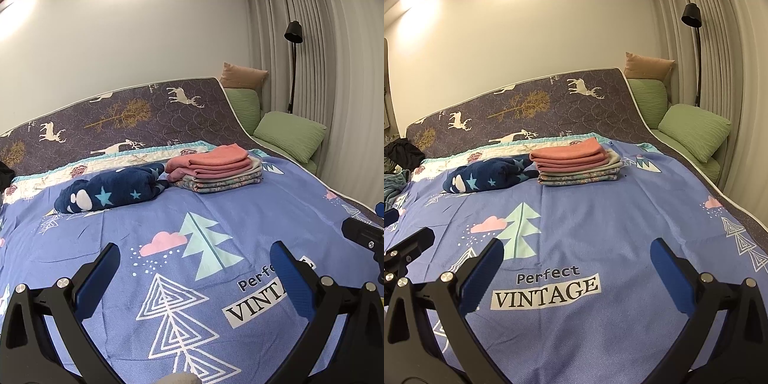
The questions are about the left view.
1. Guess how far the spot at x=291, y=172 is from the lens. Measure in millimeters. Answer in a sentence.
That's 616 mm.
2. Guess how far the spot at x=218, y=159 is from the lens. Measure in millimeters. Answer in a sentence.
That's 489 mm.
3. Guess how far the navy star fleece at x=109, y=192 is from the lens. Measure in millimeters. Answer in a sentence.
That's 444 mm.
4. Guess how far the spot at x=302, y=256 is from the lens. Measure in millimeters. Answer in a sentence.
That's 266 mm.
5. Guess how far the spot at x=291, y=103 is from the lens. Measure in millimeters. Answer in a sentence.
That's 1160 mm.
